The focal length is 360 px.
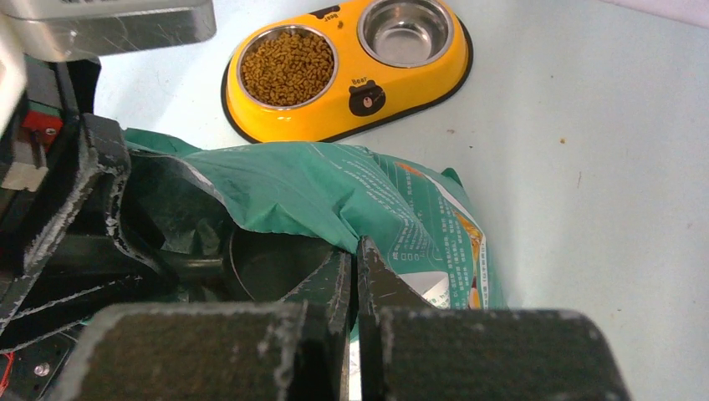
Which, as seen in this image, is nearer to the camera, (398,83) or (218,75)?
(398,83)

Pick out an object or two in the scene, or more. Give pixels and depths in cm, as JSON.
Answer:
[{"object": "teal foil-lined bag", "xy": [335, 188], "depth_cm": 15.2}, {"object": "yellow double feeder", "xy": [392, 88], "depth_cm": 48.1}, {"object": "pet food", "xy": [287, 67], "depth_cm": 49.0}, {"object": "dark round scoop", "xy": [268, 263], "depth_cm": 20.6}]

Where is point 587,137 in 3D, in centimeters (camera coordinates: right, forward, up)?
(31.7, 49.1, 8.9)

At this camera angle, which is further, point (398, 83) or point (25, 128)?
point (398, 83)

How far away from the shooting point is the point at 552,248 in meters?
0.448

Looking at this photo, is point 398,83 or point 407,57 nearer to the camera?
point 398,83

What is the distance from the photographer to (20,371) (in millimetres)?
414

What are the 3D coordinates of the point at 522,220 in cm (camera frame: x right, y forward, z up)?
(21.2, 46.0, -2.3)

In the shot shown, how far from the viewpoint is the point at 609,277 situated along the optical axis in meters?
0.435

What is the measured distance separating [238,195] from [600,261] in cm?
47.0

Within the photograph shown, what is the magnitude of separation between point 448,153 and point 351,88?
0.157m

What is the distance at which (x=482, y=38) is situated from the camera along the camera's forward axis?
1.791 feet

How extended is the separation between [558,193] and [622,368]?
214 millimetres

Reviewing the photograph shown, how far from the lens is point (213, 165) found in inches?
5.68

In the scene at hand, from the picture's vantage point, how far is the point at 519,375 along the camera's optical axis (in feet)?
0.102

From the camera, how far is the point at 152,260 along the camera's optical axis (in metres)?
0.163

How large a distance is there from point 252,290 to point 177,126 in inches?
16.10

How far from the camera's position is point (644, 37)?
0.535 metres
